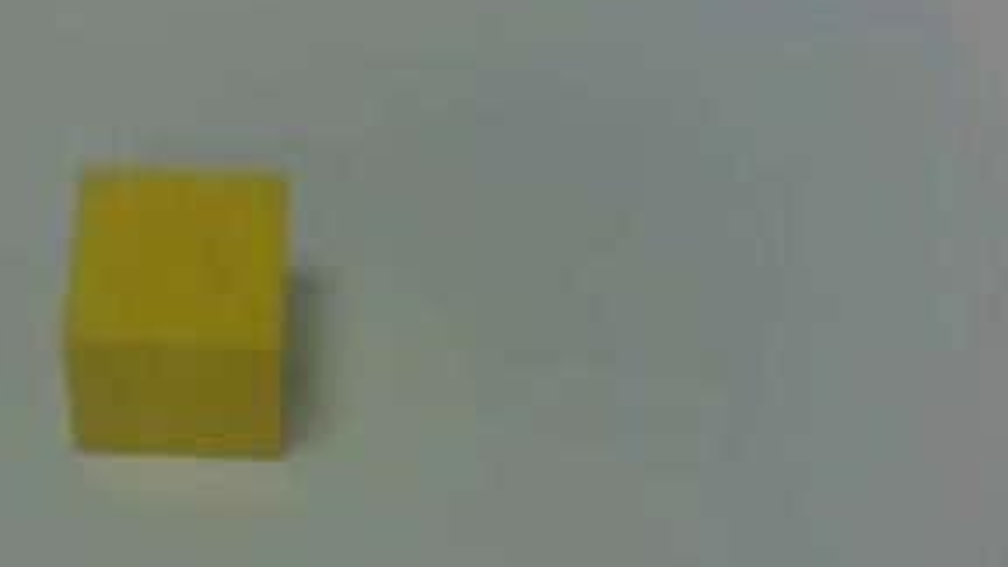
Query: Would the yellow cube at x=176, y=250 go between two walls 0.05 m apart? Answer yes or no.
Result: Yes
